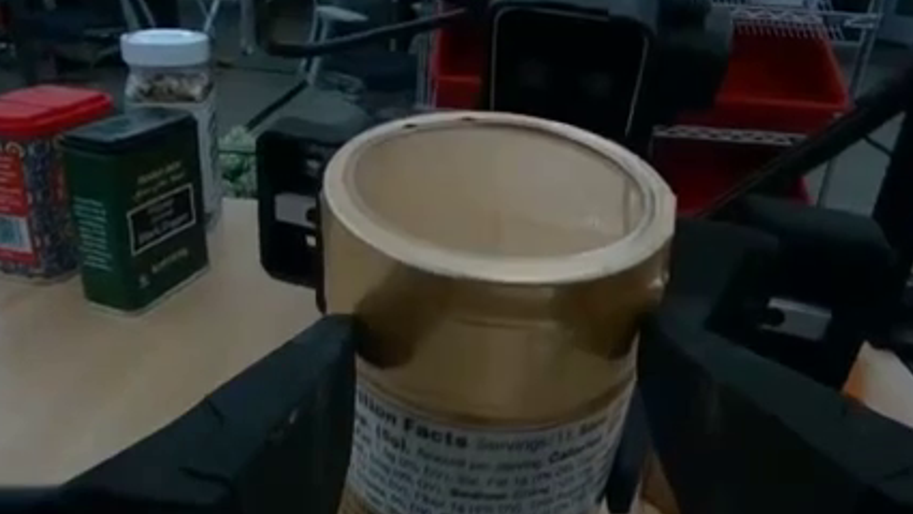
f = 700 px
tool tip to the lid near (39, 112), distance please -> 11.6in.
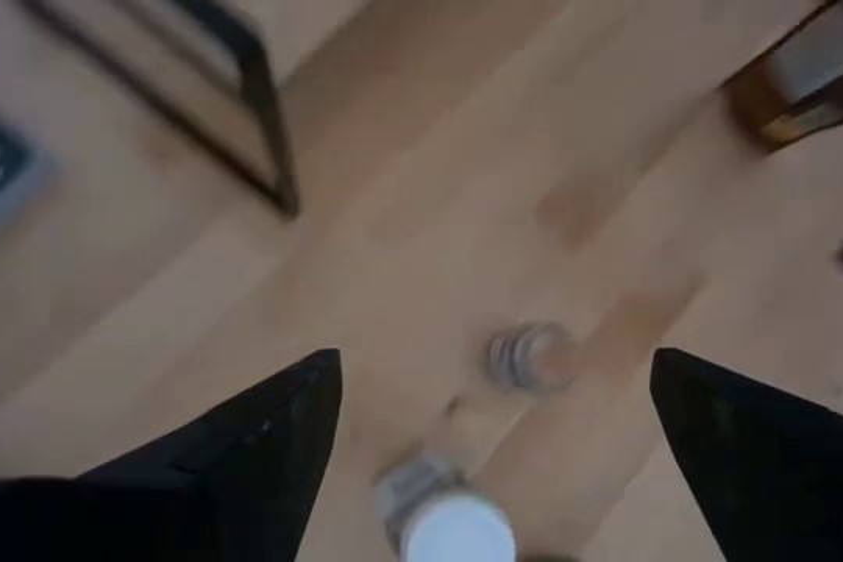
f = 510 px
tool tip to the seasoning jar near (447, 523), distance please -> 4.6in.
